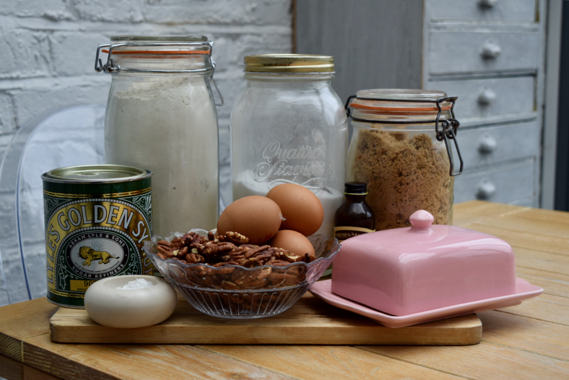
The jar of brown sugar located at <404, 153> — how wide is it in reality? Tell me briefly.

Looks like 102 millimetres.

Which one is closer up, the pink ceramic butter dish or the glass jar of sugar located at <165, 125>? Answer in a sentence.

The pink ceramic butter dish is closer to the camera.

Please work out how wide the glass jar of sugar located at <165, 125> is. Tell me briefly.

Close to 100 millimetres.

